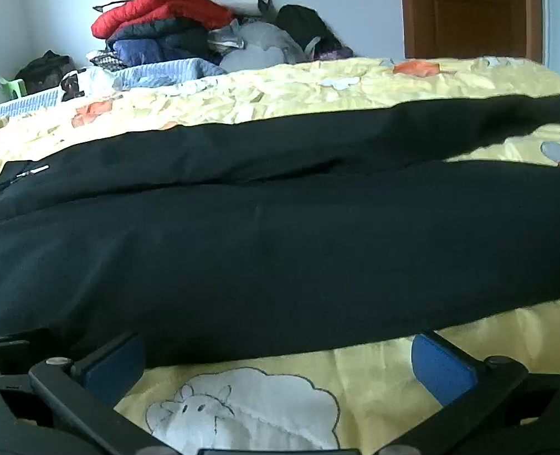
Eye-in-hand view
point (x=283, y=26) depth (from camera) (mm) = 2223
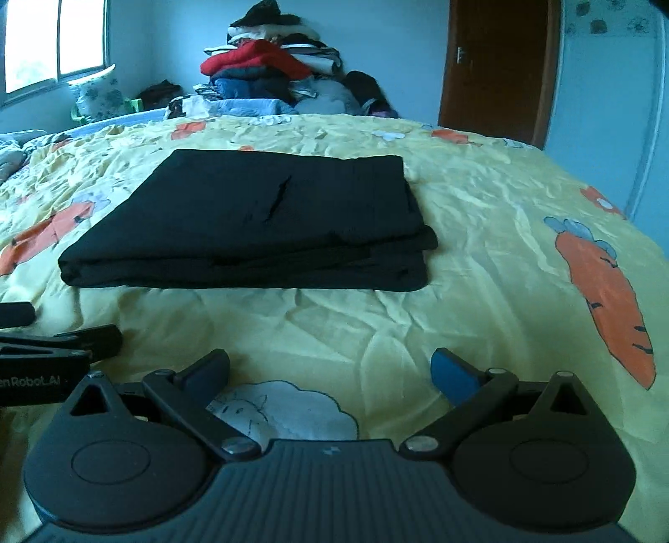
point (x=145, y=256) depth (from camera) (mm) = 175
